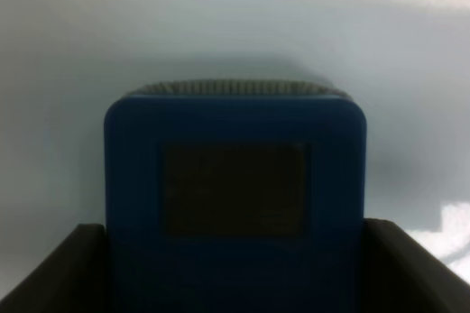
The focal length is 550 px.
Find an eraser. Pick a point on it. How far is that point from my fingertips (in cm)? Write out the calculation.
Where the fingertips would meet: at (229, 275), depth ≈ 12.0 cm
Eraser: at (235, 192), depth ≈ 11.6 cm
Forward = object depth - fingertip depth = 11.6 - 12.0 = -0.4 cm
Right of the fingertips ≈ 0.1 cm
Down from the fingertips ≈ -1.8 cm
Straight-line distance = √(forward² + right² + down²) = √((-0.4)² + 0.1² + (-1.8)²) = 1.8 cm
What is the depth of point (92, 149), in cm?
13.9
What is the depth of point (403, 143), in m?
0.14
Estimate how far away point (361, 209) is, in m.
0.12
